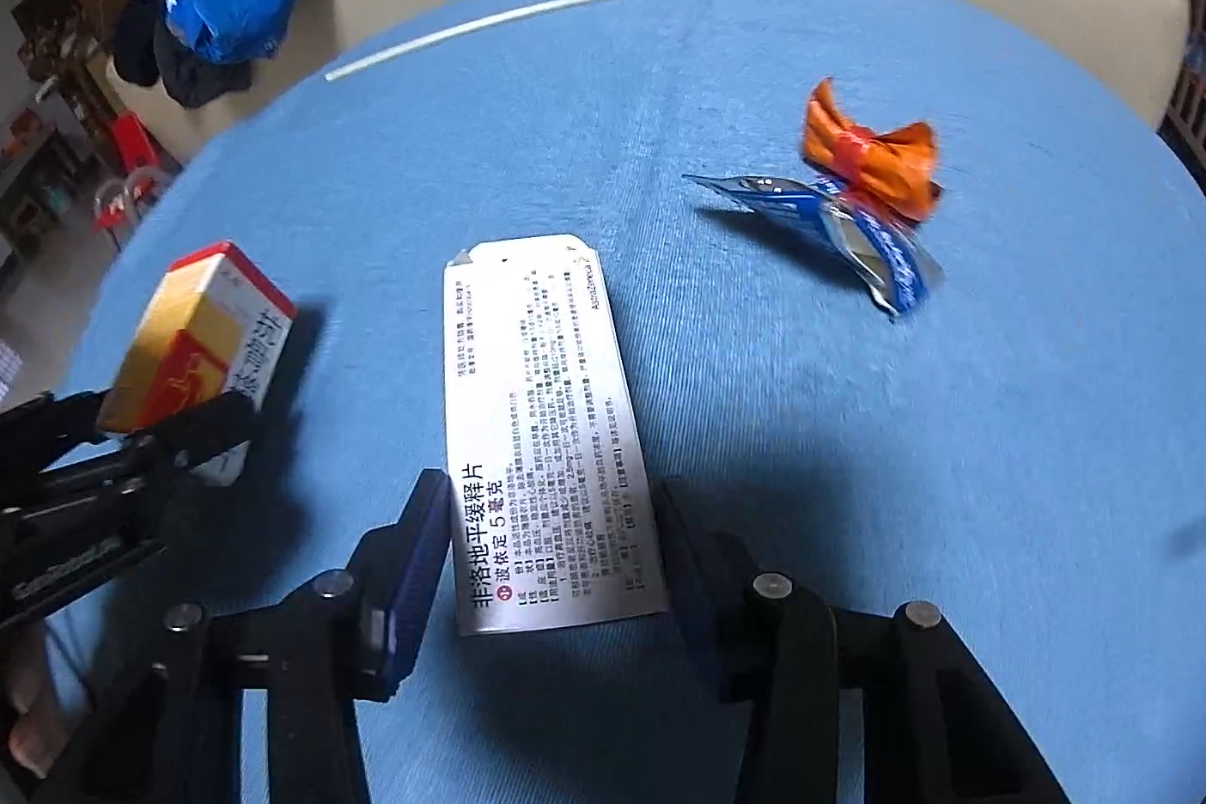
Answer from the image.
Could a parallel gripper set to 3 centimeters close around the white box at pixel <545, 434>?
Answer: No.
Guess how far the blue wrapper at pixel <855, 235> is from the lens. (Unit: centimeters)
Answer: About 14.2 centimeters.
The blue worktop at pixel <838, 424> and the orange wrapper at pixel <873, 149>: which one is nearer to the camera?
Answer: The blue worktop is closer.
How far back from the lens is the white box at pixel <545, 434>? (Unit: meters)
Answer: Estimated at 0.120 meters.
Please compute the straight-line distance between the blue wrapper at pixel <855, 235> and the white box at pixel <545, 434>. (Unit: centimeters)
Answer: Just about 11.3 centimeters.
